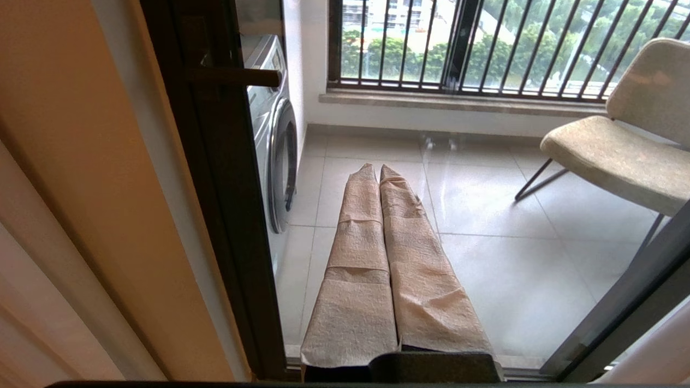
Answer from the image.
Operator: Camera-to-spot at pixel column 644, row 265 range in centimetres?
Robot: 79.3 cm
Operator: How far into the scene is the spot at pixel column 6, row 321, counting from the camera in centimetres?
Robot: 62.5 cm
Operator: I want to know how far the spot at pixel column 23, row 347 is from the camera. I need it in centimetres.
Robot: 65.9 cm
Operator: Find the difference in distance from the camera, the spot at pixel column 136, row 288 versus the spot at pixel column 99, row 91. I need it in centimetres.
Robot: 26.3 cm
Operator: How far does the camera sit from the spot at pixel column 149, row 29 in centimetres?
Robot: 47.5 cm
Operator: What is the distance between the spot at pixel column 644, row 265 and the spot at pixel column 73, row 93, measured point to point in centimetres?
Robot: 111.7 cm
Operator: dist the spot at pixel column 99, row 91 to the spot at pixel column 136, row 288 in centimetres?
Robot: 42.6 cm
